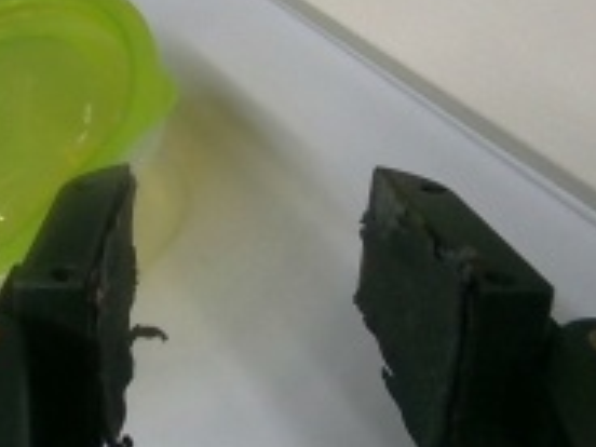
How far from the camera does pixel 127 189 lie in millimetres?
101

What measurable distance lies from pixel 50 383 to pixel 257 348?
0.399 ft

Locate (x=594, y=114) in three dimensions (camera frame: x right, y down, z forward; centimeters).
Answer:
(7.4, -2.8, 19.2)

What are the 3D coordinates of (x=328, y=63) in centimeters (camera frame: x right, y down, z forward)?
(0.9, -5.4, 24.0)

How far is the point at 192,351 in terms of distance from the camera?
19.8cm

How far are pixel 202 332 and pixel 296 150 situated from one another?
65 millimetres

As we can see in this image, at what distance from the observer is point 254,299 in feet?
0.664

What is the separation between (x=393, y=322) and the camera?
0.097 metres

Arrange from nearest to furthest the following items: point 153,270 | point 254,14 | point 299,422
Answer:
point 299,422 → point 153,270 → point 254,14

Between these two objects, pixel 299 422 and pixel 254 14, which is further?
pixel 254 14

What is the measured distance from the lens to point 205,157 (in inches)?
9.15

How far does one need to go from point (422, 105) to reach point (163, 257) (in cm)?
9.2

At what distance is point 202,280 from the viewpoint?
20.9cm

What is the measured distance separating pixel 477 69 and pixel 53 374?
16.5cm

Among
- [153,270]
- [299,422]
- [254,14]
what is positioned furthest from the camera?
[254,14]

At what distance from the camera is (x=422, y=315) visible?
0.088 meters

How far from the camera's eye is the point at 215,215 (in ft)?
0.722

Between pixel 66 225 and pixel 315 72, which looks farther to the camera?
pixel 315 72

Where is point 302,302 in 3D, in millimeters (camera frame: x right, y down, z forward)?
(0, 22, 198)

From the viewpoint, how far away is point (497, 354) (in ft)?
0.259

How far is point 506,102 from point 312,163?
57 millimetres

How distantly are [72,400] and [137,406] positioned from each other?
12.4 centimetres

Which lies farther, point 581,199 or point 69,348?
point 581,199
